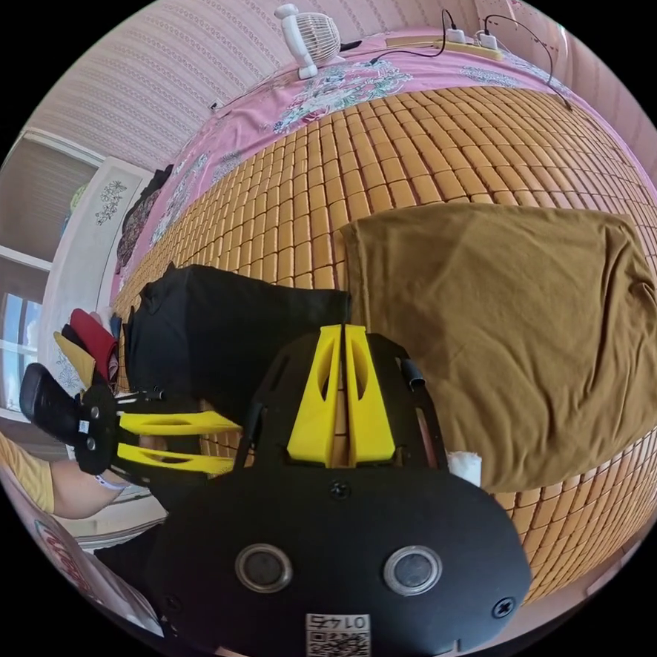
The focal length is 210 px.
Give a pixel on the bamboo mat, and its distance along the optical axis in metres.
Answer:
[428, 149], 0.163 metres

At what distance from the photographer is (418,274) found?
0.146 metres

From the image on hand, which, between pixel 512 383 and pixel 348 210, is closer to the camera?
pixel 512 383

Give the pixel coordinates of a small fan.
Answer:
(309, 33)

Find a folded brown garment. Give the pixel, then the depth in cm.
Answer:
[503, 334], 11.1 cm

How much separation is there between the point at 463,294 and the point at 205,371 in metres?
0.315

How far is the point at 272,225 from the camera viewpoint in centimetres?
24.9

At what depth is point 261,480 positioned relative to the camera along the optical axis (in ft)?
0.150

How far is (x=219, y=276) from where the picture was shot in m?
0.272

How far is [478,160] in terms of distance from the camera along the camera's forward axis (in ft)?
0.447

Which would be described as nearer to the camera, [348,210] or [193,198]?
[348,210]

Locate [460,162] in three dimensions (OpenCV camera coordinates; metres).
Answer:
(0.133, -0.171, 0.145)

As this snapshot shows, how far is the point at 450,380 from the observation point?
0.124 metres

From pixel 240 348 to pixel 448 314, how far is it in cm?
22.0

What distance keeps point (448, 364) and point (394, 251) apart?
9.9 cm

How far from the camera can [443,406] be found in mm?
124

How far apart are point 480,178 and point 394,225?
0.109 m

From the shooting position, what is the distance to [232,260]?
277 millimetres

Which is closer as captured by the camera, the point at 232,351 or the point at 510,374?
the point at 510,374

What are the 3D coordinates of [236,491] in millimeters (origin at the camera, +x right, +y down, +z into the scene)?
(-25, 43, 43)
